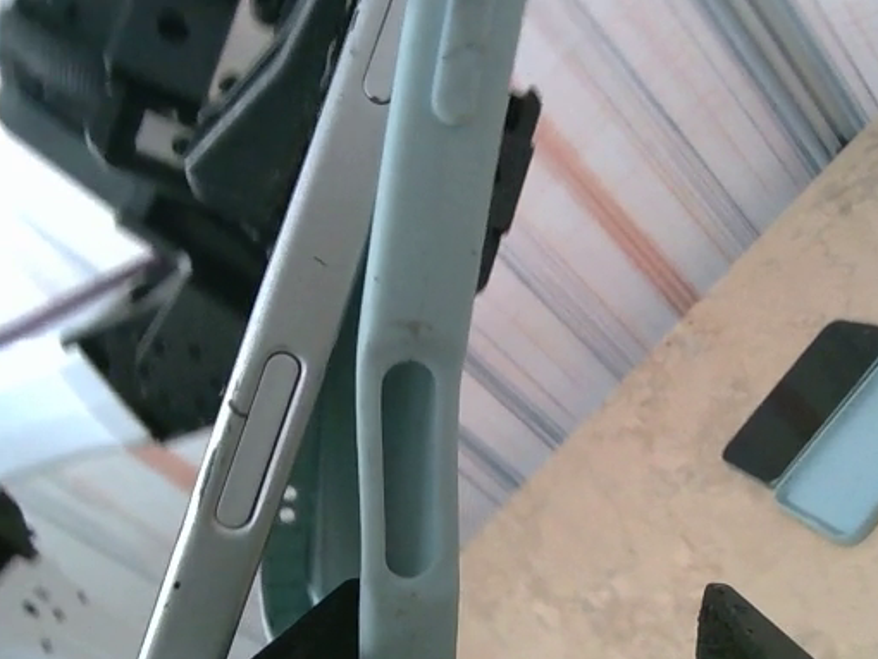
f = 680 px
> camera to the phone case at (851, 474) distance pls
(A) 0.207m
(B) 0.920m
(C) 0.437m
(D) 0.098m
(C) 0.437m
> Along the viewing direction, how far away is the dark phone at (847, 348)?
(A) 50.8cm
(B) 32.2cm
(A) 50.8cm
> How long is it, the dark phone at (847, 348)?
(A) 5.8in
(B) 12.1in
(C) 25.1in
(A) 5.8in
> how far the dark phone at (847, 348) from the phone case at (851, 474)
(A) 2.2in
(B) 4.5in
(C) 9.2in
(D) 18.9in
(B) 4.5in
